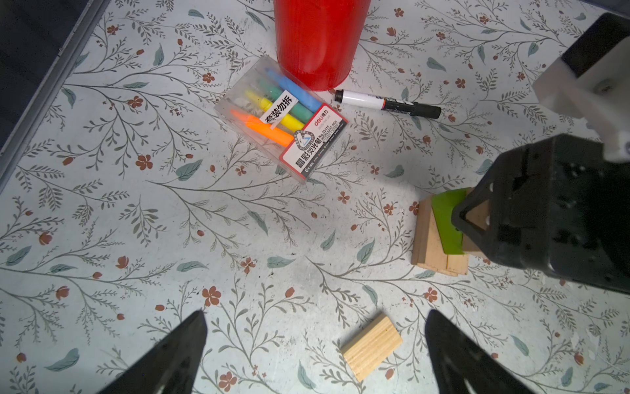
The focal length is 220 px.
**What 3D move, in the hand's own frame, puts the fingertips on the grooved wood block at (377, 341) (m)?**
To get to the grooved wood block at (377, 341): 0.066 m right, 0.142 m down and 0.082 m forward.

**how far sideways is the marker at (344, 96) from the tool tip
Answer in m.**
It's 0.042 m right.

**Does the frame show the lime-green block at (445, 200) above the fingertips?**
Yes.

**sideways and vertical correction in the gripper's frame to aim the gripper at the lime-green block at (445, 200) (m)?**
To center the lime-green block at (445, 200) on the tool axis, the gripper moves 0.142 m right and 0.022 m down.

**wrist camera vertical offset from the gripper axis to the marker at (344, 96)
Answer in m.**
0.068 m up.

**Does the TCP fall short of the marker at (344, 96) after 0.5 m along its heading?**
No.

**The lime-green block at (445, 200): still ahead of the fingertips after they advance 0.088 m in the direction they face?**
Yes.

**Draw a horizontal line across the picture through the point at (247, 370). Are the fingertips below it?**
No.

